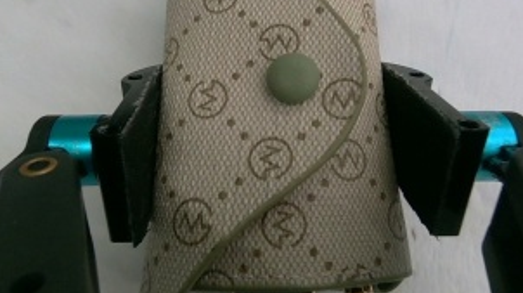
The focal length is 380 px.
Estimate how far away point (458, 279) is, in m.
0.10
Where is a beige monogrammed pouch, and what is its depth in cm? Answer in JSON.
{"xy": [276, 221], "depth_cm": 7.4}
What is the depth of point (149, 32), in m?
0.13
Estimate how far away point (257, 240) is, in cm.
7.3
